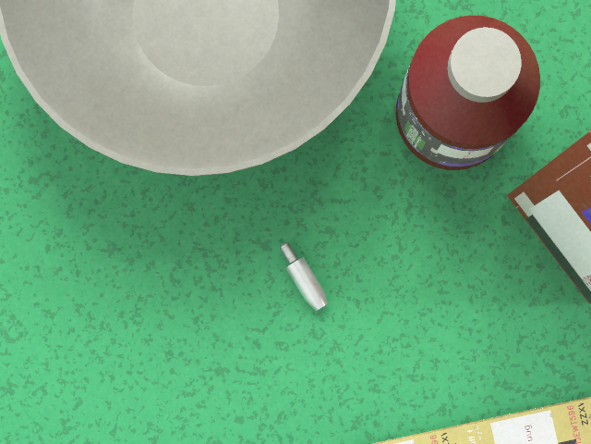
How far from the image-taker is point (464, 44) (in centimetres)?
60.2

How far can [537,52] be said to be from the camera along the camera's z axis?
73.1 cm

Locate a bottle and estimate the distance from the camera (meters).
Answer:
[466, 92], 0.602 meters

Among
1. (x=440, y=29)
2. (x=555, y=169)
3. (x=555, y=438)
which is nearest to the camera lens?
(x=555, y=169)

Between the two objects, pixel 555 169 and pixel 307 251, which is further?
pixel 307 251

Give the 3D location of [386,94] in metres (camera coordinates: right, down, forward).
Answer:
(0.047, -0.065, 0.729)

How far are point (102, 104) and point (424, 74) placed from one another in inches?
6.62

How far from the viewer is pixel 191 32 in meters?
0.728

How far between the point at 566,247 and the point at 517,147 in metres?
0.071

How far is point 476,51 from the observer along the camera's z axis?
0.602m

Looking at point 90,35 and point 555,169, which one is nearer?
point 555,169

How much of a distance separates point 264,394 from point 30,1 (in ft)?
0.741

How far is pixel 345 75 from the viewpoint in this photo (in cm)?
68.5

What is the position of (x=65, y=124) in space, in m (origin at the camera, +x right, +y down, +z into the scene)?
(-0.105, -0.044, 0.645)

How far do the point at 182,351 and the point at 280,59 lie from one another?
0.514 ft

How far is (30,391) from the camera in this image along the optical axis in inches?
28.14

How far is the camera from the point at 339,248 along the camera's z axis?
721 mm

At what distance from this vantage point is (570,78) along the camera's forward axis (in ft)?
2.393
